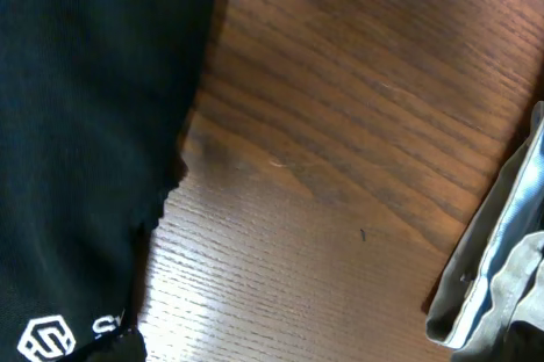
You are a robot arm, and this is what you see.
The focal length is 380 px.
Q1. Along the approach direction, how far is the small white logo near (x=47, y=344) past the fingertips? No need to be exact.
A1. ~5 centimetres

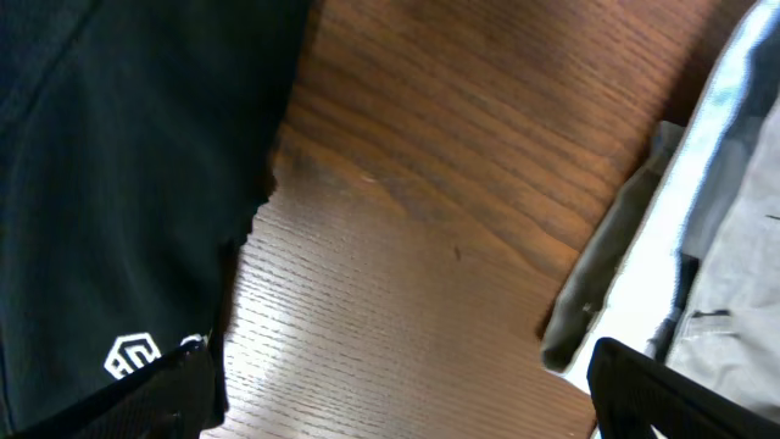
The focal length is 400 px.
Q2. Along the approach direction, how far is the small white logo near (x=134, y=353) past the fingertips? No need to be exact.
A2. ~5 centimetres

